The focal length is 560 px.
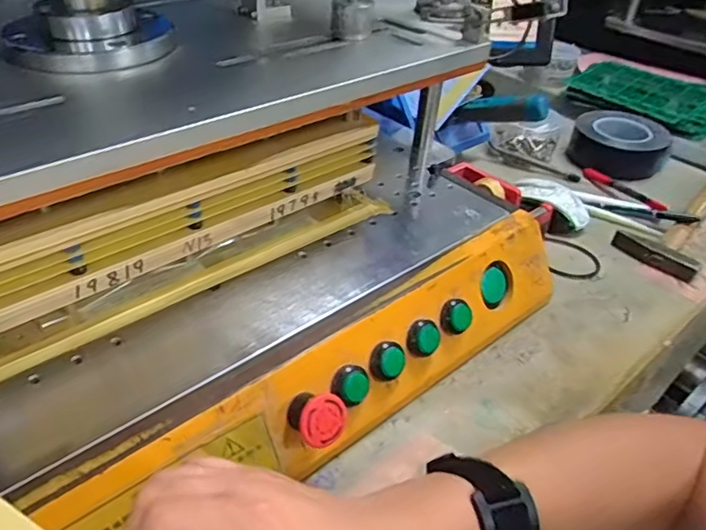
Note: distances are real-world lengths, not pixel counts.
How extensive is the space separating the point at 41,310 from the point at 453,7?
0.49 meters

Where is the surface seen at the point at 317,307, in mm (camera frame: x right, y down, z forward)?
(-30, 35, 460)

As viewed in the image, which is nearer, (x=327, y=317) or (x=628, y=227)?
(x=327, y=317)

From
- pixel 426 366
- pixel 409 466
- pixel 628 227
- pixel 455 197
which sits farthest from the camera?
pixel 628 227

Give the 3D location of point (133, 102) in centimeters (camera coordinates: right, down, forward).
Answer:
(-18.2, -13.4, 45.2)

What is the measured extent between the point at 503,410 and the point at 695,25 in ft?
3.59

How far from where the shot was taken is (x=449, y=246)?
542mm

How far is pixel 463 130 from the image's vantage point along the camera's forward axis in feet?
2.67

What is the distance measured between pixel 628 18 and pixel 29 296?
119.5cm

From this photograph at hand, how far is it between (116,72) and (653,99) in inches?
35.78

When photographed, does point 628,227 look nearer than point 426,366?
No

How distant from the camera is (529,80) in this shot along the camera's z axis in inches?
43.31

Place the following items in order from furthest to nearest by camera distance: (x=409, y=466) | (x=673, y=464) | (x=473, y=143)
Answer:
(x=473, y=143), (x=409, y=466), (x=673, y=464)

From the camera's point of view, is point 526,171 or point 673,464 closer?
point 673,464

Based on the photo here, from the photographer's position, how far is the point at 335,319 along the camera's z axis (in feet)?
1.46

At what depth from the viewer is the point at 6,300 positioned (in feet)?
1.18

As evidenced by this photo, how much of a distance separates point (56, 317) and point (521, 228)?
433mm

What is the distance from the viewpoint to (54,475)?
1.070ft

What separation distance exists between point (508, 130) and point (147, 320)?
0.62 meters

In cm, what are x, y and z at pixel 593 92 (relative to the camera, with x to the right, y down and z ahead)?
(42.7, -30.8, 102.5)

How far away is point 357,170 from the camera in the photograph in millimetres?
540

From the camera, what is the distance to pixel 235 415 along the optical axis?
38.4cm

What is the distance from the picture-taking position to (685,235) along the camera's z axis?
2.385ft
